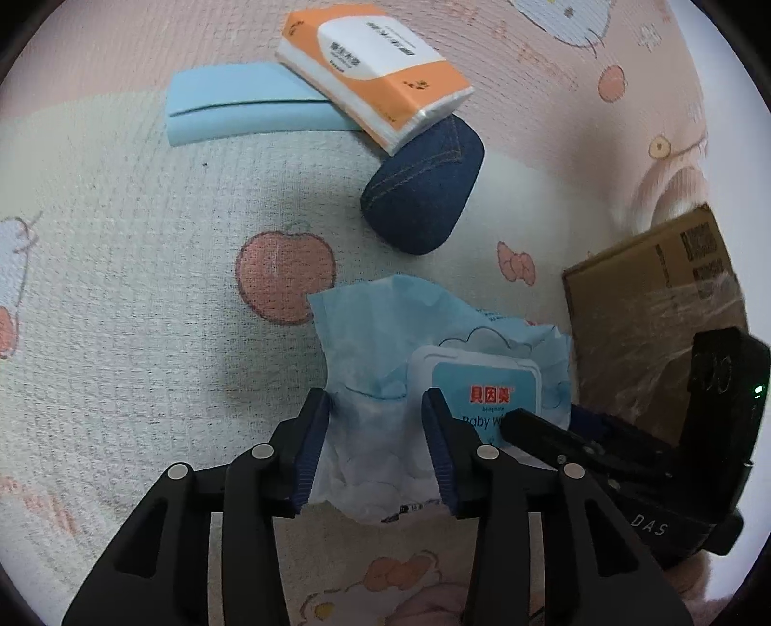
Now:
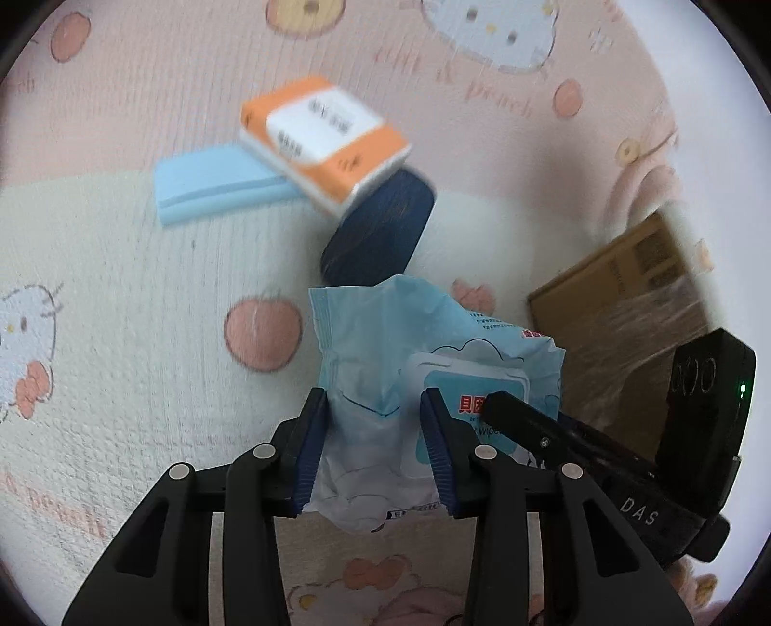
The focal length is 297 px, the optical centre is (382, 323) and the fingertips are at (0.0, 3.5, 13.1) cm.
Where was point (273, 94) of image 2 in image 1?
[323, 10]
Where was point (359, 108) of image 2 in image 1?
[418, 39]
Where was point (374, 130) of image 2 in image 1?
[438, 62]
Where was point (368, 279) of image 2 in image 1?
[420, 223]
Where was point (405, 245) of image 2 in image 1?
[458, 194]
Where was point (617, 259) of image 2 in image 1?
[662, 244]
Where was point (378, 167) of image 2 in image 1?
[442, 99]
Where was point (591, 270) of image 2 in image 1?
[634, 251]
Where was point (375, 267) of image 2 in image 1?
[428, 211]
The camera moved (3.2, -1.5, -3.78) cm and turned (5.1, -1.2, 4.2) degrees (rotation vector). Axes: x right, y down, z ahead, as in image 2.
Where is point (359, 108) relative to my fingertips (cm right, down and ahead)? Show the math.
Same point in image 1: (418, 39)
Lens distortion: too large to triangulate
Depth by eye ~ 18.8 cm
Right of the camera ~ -1.8 cm
Down from the camera ~ -16.9 cm
From the fingertips = (right, down, depth) - fingertips = (-1.8, -16.9, 18.8) - (0.0, 3.5, 13.1) = (-1.8, -20.4, 5.7) cm
Is that point where the fingertips would close? no
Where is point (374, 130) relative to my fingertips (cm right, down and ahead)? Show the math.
Same point in image 1: (438, 62)
Lens distortion: too large to triangulate
Depth by eye ~ 18.9 cm
Right of the camera ~ -0.6 cm
Down from the camera ~ -14.5 cm
From the fingertips = (right, down, depth) - fingertips = (-0.6, -14.5, 18.9) - (0.0, 3.5, 13.1) = (-0.6, -18.0, 5.8) cm
Is that point where the fingertips would close? no
